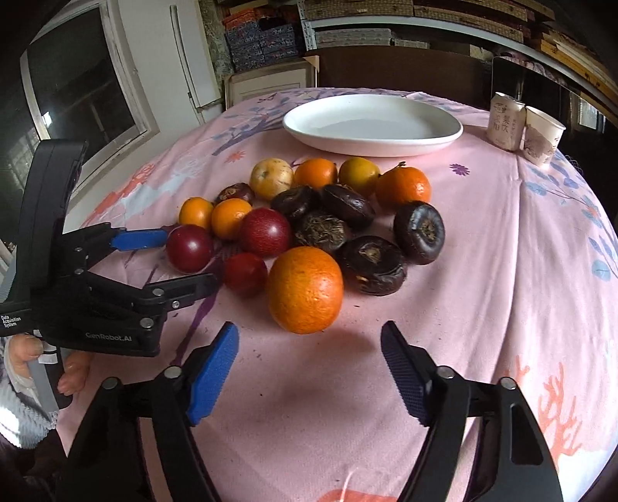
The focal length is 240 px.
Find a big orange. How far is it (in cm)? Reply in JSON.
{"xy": [305, 281], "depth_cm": 11.2}
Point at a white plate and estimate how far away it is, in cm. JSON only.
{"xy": [355, 124], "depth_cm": 32.2}
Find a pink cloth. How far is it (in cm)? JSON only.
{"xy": [513, 288], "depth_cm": 12.4}
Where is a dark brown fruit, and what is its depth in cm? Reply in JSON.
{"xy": [419, 225], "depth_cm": 14.2}
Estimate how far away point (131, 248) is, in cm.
17.5
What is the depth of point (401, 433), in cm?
8.8
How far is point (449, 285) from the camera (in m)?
0.139
